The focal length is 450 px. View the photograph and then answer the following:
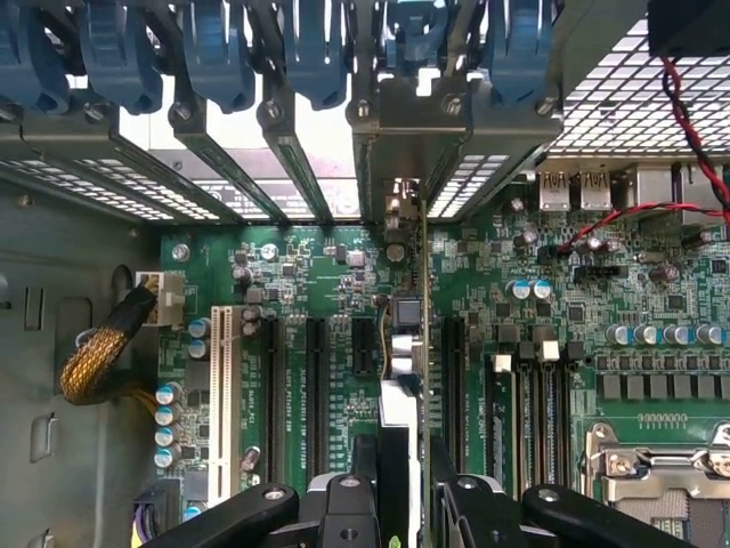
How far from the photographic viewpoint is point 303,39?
0.283 ft

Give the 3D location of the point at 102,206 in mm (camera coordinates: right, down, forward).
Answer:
(-99, -28, 168)

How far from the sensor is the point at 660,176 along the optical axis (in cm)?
18.1

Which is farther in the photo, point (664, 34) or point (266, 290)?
point (266, 290)

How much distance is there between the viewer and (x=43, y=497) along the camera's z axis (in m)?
0.147

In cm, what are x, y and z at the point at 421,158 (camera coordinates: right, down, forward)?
(1.5, -3.2, 11.9)

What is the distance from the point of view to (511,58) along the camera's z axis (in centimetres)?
8.7

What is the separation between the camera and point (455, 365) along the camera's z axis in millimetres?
203

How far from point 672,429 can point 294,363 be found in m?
0.174

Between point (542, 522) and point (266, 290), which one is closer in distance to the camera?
point (542, 522)

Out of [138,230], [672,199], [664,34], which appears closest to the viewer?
[664,34]

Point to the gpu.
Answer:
(402, 344)

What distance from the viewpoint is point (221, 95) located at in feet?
0.304

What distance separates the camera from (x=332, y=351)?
0.679ft

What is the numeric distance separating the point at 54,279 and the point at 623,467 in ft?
0.790

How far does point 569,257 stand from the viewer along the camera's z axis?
0.207m

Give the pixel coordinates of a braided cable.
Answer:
(103, 355)

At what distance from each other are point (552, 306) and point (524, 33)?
147 mm

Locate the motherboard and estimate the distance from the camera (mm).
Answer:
[319, 274], 210 mm

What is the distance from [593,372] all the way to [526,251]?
0.063 metres
